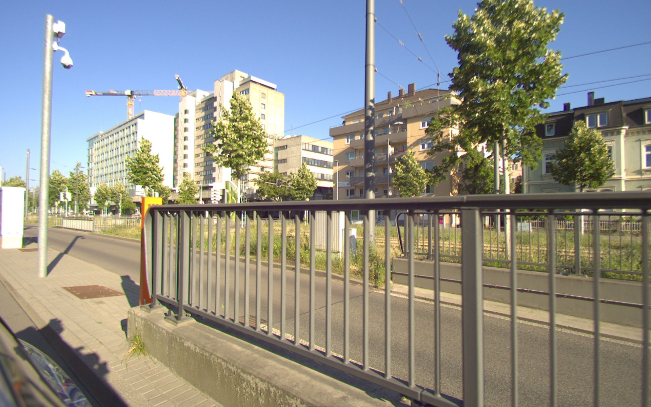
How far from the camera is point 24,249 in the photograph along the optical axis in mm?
11868

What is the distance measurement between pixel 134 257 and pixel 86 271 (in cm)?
327

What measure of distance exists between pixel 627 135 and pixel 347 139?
3269 centimetres

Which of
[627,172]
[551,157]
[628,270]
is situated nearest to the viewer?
[628,270]

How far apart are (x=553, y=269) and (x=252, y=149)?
10494mm

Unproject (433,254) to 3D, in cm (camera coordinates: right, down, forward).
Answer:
(235, 106, 703)

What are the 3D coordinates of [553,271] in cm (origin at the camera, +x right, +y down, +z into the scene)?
(459, 132, 665)

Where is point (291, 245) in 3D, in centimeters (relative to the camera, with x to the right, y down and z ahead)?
(-82, 118, 960)

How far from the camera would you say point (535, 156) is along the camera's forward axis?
3176 cm

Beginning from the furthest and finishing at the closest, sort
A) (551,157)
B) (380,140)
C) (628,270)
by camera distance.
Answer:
1. (380,140)
2. (551,157)
3. (628,270)

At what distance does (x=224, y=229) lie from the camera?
13.5 metres

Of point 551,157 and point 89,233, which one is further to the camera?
point 551,157

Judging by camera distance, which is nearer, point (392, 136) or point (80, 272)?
point (80, 272)

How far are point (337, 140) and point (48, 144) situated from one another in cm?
4892

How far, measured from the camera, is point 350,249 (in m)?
8.89

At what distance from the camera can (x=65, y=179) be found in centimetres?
4173

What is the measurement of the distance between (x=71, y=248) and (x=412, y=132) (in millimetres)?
38967

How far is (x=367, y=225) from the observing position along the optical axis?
9939 millimetres

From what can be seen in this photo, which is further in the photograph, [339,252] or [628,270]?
[339,252]

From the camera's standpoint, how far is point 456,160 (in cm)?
3687

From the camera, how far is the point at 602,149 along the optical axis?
55.4 feet

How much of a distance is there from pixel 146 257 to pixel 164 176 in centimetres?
1215

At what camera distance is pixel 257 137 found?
14.1m
